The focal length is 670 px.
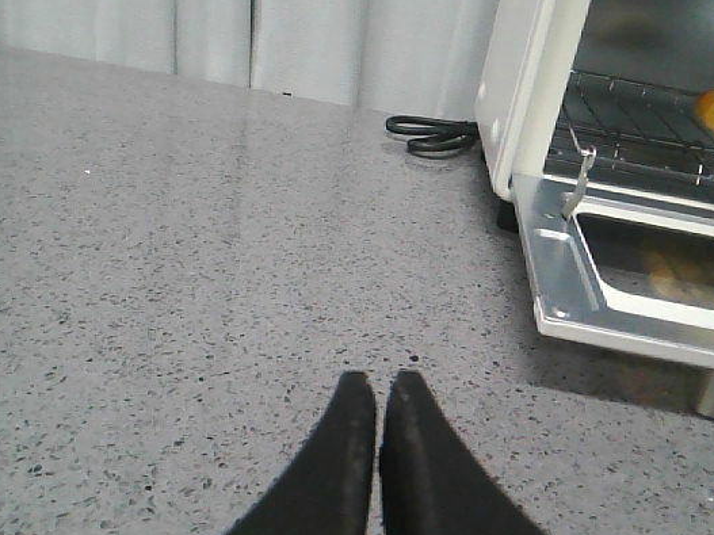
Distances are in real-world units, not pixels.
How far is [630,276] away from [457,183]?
15.5 cm

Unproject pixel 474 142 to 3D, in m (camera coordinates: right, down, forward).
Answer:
(0.106, -0.112, 0.592)

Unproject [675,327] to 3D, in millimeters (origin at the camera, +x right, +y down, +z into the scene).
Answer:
(127, 24, 265)

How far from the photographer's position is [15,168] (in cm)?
39.8

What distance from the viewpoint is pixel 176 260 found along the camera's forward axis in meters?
0.330

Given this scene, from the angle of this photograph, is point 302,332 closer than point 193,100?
Yes

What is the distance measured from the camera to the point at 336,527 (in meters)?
0.070

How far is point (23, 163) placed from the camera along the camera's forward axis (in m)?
0.408

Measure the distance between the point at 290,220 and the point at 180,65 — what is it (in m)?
0.330

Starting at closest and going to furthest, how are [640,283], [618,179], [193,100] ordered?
[640,283]
[618,179]
[193,100]

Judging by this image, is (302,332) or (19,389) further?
(302,332)

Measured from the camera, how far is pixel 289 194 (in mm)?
426

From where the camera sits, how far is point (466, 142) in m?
0.569

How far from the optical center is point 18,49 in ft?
2.091

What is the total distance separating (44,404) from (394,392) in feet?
0.561

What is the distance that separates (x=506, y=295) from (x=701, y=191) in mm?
172

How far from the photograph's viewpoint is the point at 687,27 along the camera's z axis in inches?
20.15

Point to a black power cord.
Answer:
(431, 134)
